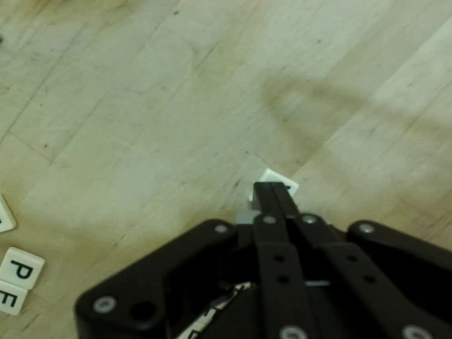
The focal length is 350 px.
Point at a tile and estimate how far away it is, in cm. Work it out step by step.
Location: (282, 179)
Edge pixels: (262, 174), (297, 189)
Size in the image = √((297 - 262)² + (189 - 174)²) = 38 px
Actual size ≈ 2.0 cm
Depth = focal length · actual size / size in the image = 350 · 2.0 / 38 = 18.4 cm
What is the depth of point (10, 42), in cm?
14.5
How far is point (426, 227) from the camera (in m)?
0.189
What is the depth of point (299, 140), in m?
0.167
